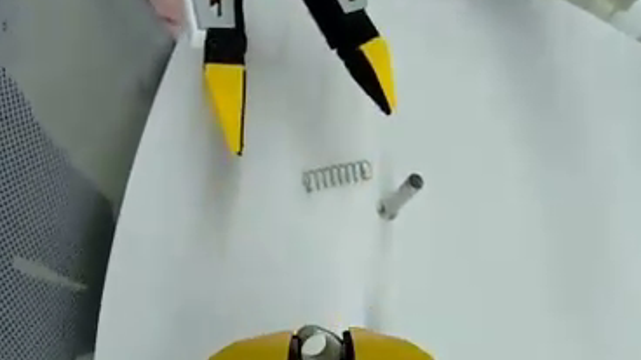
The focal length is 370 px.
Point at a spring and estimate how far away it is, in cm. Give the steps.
Location: (337, 174)
Edge pixels: (303, 182), (372, 168)
Size in pixels = sqrt((372 - 303)**2 + (182 - 168)**2) = 70 px
Real size ~ 5.6 cm
Depth = focal length * real size / size in pixels = 370 * 5.6 / 70 = 29.6 cm
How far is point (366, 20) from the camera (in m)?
0.218
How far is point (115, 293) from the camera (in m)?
0.228
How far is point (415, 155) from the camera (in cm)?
30.8
